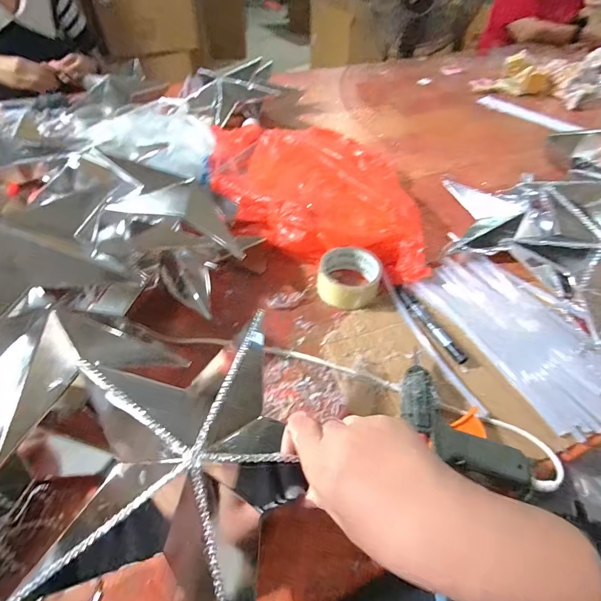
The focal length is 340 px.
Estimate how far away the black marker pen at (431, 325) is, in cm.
44.3
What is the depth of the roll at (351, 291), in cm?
48.0
